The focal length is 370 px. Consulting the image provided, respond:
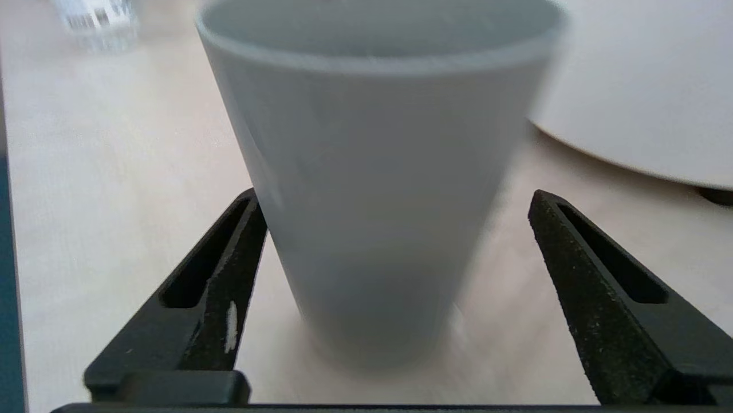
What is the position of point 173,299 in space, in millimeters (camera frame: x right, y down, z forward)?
(-43, 19, 82)

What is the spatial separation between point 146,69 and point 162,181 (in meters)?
0.206

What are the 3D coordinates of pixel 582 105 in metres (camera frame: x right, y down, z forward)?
(0.122, -0.060, 0.210)

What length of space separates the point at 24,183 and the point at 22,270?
0.081 m

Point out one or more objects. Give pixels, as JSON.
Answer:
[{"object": "cup", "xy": [371, 172]}]

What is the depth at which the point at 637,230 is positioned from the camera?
0.192 metres

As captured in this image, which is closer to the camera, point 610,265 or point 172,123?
point 610,265

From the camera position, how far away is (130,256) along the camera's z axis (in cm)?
17.9

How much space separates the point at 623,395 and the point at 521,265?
0.341ft

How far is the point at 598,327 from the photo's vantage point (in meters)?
0.085

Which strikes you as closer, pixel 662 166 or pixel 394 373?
pixel 394 373

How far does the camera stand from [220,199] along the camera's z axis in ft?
0.708

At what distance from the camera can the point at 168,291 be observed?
0.267ft

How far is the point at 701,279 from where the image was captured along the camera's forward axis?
0.167 m

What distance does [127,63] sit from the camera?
14.90 inches

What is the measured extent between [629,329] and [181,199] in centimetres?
21.6

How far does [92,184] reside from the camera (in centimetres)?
22.6

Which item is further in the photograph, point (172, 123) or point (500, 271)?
point (172, 123)
